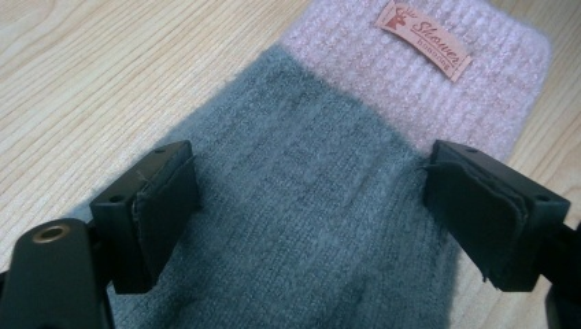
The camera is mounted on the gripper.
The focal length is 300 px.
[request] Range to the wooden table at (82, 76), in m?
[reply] 0.127
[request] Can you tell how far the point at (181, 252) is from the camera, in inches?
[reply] 3.6
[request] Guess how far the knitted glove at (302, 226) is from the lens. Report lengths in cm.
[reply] 9.2
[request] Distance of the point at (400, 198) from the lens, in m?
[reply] 0.096
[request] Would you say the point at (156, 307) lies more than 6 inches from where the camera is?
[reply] No
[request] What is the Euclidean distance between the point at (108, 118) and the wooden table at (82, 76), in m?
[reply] 0.026
